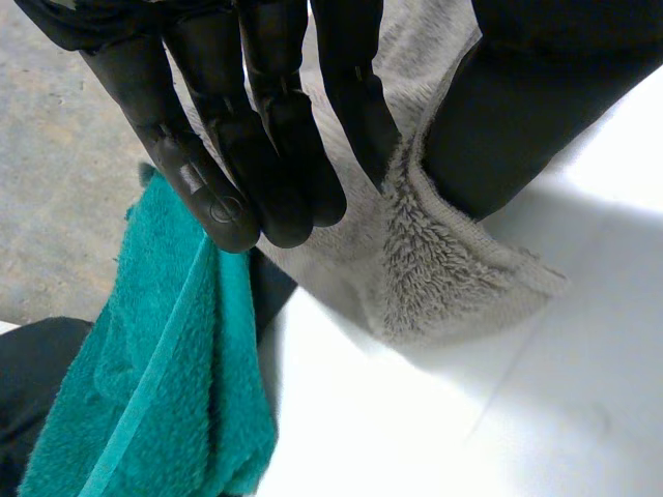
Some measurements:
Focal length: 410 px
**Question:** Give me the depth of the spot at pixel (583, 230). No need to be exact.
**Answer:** Roughly 0.13 m from the viewpoint.

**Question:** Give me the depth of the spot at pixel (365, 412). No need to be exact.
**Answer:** Roughly 0.16 m from the viewpoint.

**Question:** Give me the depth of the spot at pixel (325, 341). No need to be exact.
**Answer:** Roughly 0.19 m from the viewpoint.

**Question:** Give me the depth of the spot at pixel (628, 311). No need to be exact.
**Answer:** Roughly 0.12 m from the viewpoint.

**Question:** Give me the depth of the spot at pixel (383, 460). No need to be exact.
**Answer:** Roughly 0.15 m from the viewpoint.

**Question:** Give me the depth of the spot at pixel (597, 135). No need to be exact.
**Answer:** Roughly 0.14 m from the viewpoint.

